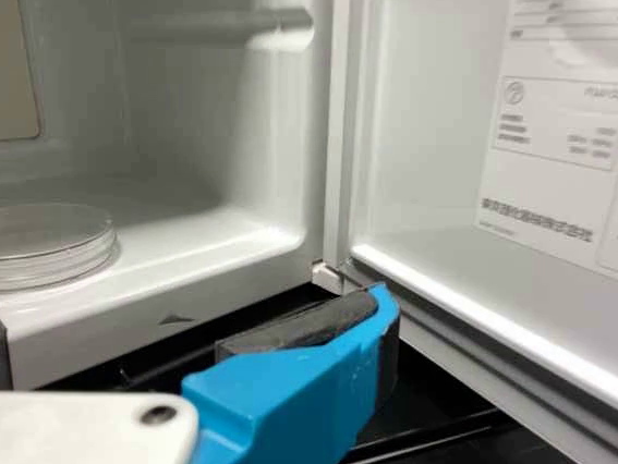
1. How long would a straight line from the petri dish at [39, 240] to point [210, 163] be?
15.0 cm
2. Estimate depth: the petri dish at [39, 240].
33.0 cm
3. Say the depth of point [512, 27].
18.9 cm
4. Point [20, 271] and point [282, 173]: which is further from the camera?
point [282, 173]
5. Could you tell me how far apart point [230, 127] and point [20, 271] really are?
18.5 cm
